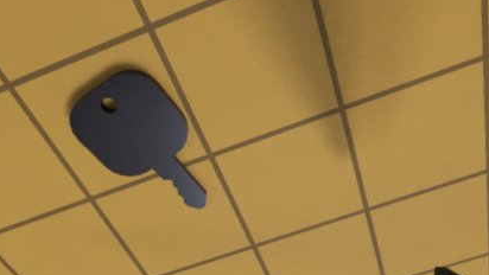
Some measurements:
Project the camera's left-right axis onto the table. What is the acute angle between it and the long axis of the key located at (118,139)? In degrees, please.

58°.

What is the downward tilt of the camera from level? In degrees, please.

61°.

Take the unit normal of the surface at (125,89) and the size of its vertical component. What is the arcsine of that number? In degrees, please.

90°.

